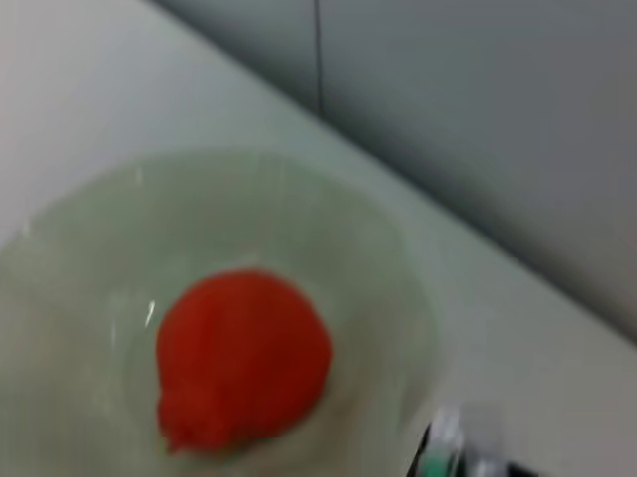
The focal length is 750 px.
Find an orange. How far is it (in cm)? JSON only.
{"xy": [242, 357], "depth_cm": 34.1}
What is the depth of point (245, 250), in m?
0.439
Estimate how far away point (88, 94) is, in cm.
53.8
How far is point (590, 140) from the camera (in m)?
0.402
